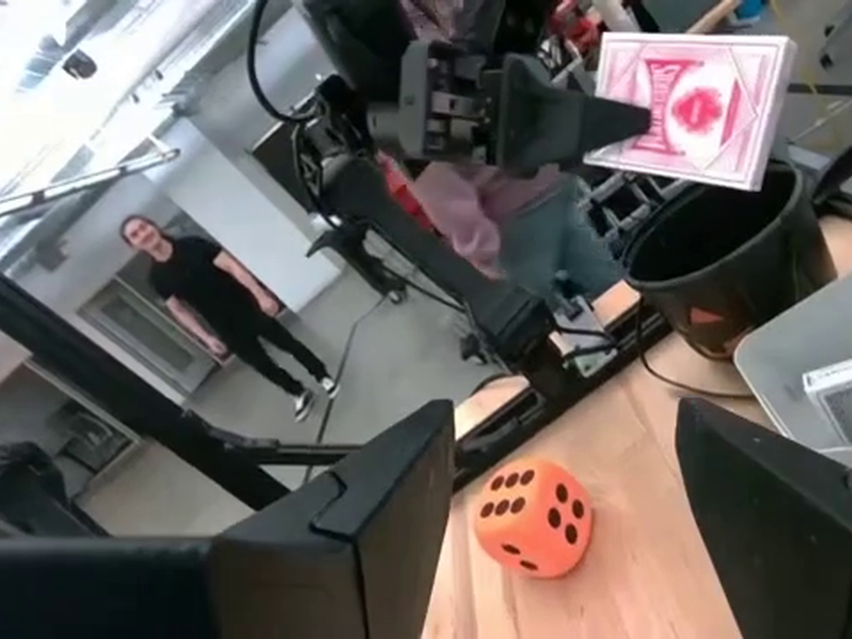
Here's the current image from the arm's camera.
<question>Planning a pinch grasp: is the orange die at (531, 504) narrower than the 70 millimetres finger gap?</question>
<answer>No.</answer>
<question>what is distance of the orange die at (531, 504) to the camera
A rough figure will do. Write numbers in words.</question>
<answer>Four hundred eighty-six millimetres.</answer>
